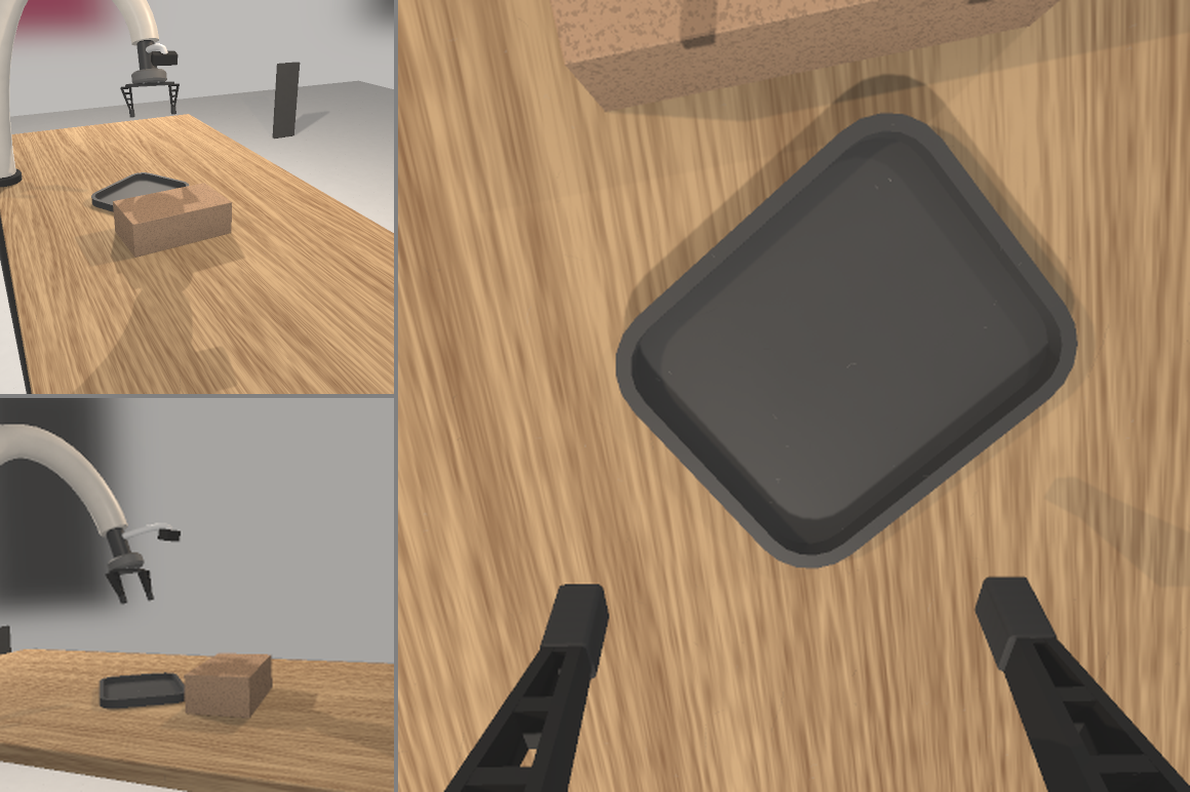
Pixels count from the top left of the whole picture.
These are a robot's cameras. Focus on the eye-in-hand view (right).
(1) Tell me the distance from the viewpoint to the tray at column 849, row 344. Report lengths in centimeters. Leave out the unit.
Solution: 31.1
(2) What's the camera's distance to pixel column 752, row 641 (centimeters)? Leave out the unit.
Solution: 34.7
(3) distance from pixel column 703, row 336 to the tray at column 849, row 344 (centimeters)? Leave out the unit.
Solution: 7.6
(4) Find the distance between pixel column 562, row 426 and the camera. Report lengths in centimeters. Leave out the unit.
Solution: 30.9
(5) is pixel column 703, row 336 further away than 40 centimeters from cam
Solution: No.
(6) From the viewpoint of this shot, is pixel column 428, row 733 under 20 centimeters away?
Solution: No.
